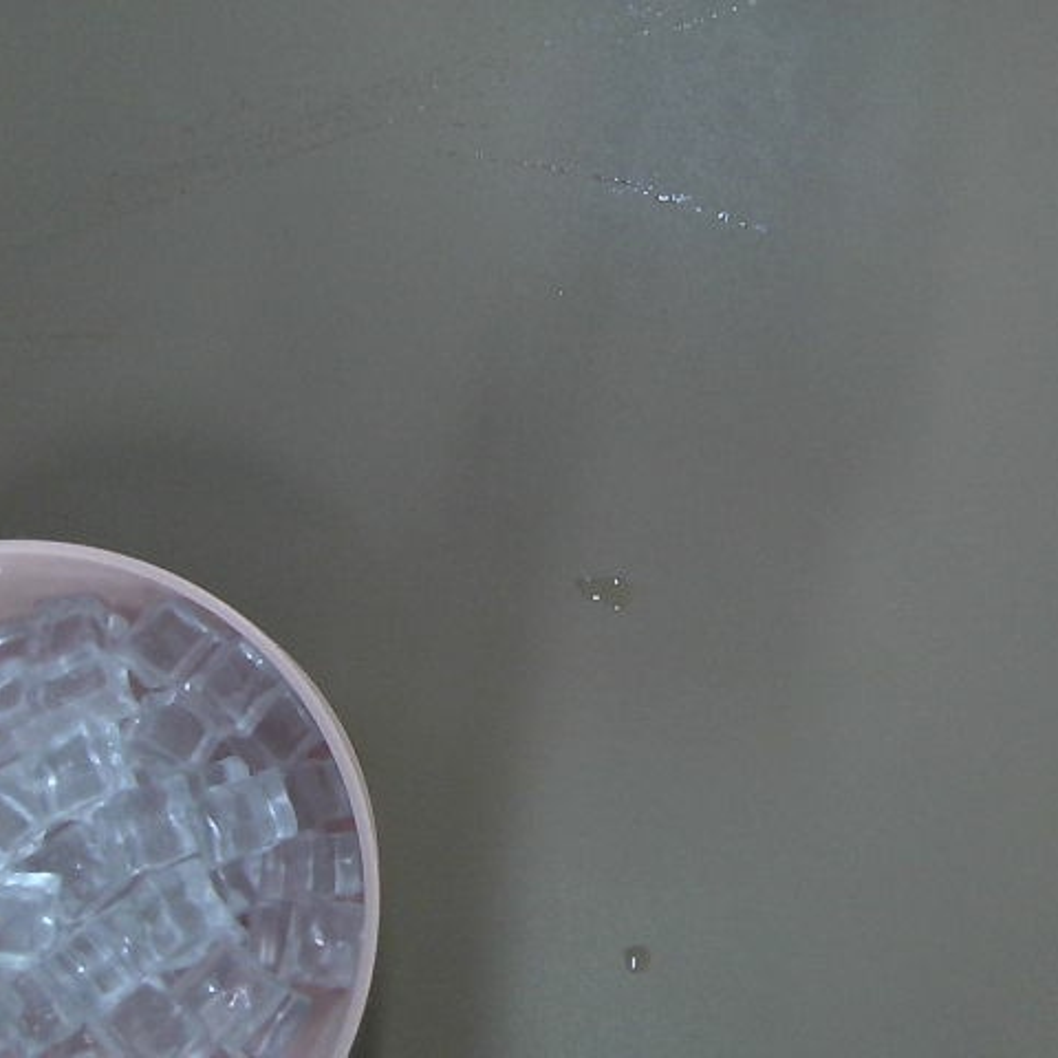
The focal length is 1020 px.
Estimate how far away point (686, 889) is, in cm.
37.5
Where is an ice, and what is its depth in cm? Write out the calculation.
Pixel: (250, 816)
Edges: (208, 828), (290, 804)
Apparent span = √((290 - 208)² + (828 - 804)²) = 85 px
Physical span ≈ 2.5 cm
Depth = focal length × physical span / apparent span = 1020 × 2.5 / 85 = 30.0 cm
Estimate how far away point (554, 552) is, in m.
0.383
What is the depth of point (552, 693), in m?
0.378
